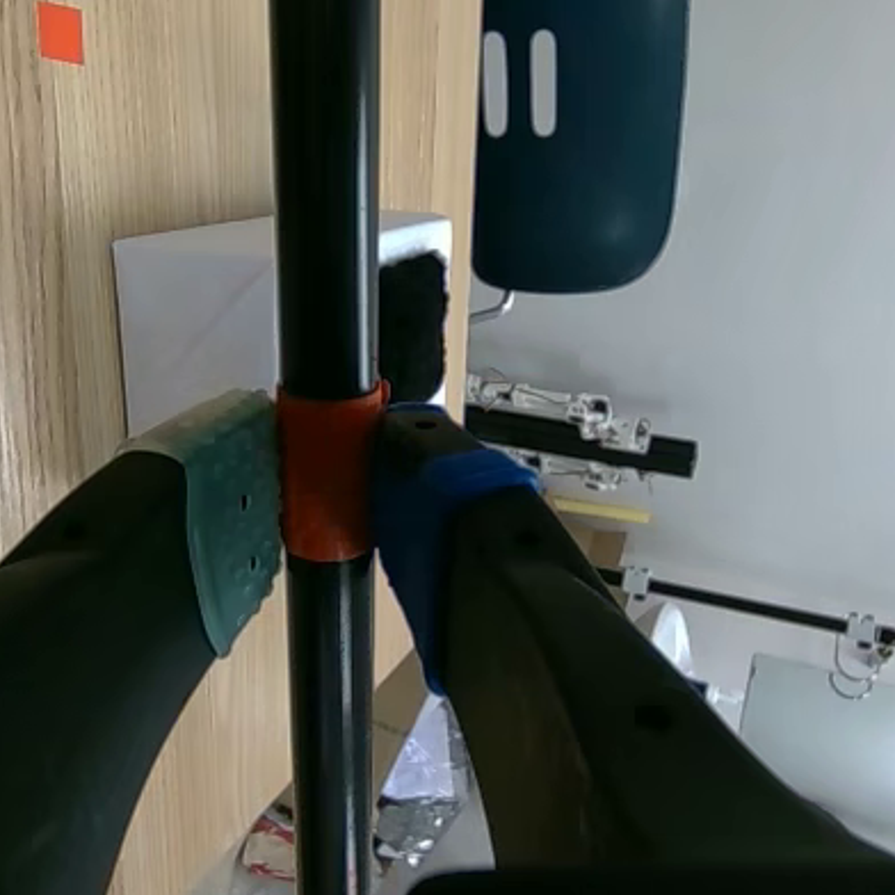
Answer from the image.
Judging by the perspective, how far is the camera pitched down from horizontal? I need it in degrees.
23
